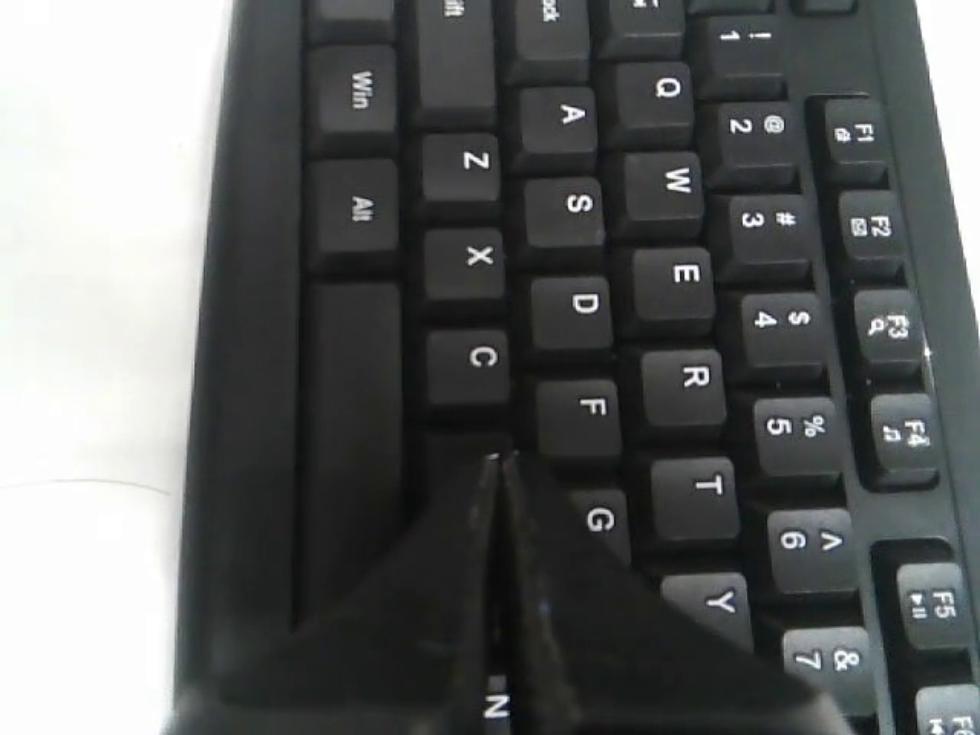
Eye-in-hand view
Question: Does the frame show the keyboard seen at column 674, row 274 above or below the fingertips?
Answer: above

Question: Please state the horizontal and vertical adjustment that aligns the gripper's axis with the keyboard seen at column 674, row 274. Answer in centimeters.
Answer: right: 3 cm, up: 4 cm

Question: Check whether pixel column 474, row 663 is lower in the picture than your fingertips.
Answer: yes

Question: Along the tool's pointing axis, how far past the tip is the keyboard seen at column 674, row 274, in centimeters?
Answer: approx. 3 cm

